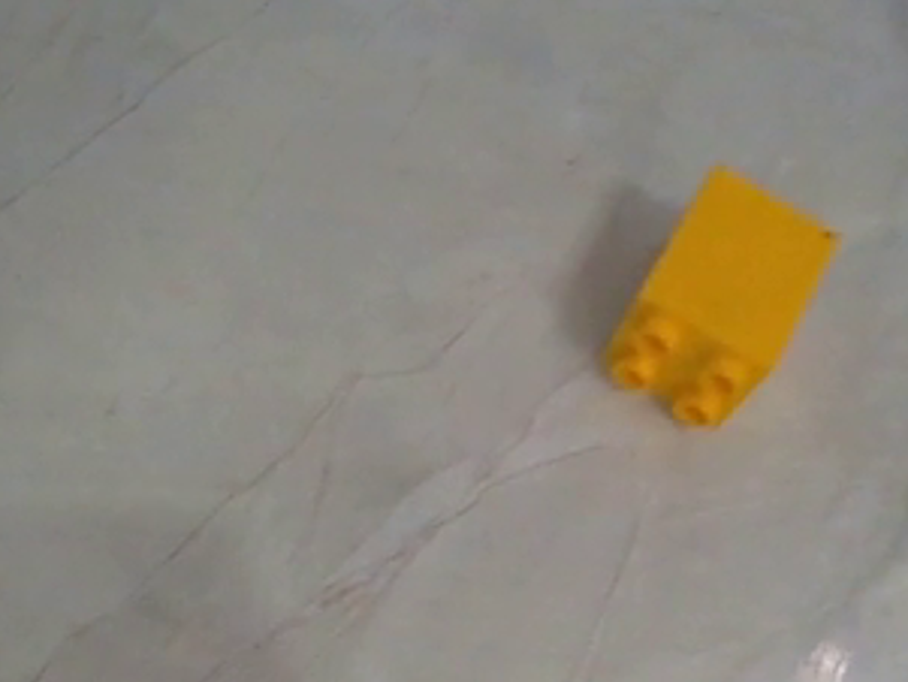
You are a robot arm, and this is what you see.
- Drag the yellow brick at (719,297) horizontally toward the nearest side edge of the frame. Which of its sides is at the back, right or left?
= left
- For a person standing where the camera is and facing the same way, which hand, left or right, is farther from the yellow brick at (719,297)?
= left
